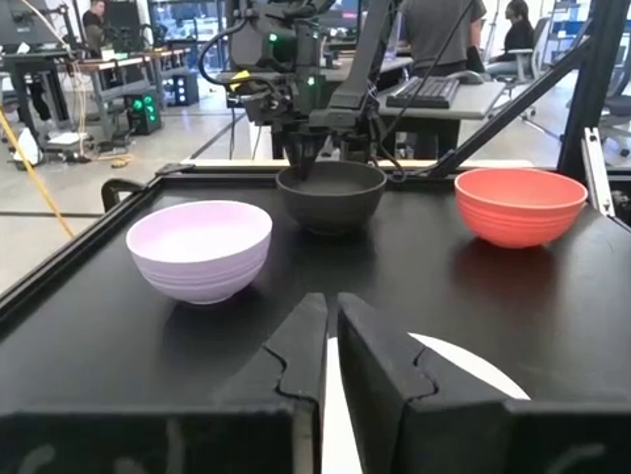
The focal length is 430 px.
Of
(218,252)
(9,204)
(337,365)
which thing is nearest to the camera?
(337,365)

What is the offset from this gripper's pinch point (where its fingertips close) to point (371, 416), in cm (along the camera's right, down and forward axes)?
(0.6, 1.3, -3.2)

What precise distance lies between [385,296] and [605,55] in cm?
54.5

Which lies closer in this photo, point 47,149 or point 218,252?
point 218,252

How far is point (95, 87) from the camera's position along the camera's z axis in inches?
151.75

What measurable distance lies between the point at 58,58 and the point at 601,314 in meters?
4.400

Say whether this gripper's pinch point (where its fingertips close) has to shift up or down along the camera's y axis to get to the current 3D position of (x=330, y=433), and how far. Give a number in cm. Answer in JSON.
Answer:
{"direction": "down", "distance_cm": 10.5}

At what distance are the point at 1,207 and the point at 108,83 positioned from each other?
182.2 cm

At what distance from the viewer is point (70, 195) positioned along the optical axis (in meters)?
3.068

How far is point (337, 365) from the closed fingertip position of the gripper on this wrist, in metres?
0.220

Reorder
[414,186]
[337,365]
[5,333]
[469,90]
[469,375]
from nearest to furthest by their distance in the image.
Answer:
[469,375] < [337,365] < [5,333] < [414,186] < [469,90]

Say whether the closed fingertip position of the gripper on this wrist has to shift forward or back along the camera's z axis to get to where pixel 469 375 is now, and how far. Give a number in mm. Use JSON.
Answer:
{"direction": "back", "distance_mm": 44}

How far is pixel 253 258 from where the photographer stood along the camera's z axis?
425 mm

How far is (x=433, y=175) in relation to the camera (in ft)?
2.476

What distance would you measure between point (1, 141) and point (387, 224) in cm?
527.3

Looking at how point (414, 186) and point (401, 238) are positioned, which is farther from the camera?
point (414, 186)

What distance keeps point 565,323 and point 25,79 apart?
453.7 centimetres

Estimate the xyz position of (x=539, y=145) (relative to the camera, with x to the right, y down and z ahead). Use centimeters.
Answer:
(166.6, -68.0, 324.7)

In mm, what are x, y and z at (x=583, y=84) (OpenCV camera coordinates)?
(427, -243, 699)

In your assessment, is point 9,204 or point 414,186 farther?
point 9,204

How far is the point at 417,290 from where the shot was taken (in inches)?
18.61

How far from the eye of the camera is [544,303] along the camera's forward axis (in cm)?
44.8

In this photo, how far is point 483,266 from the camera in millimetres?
517

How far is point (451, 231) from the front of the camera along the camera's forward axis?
60.3cm

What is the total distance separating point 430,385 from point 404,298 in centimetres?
40.8

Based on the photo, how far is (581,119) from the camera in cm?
71.5

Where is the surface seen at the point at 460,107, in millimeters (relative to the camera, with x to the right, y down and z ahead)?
(356, -319, 1066)
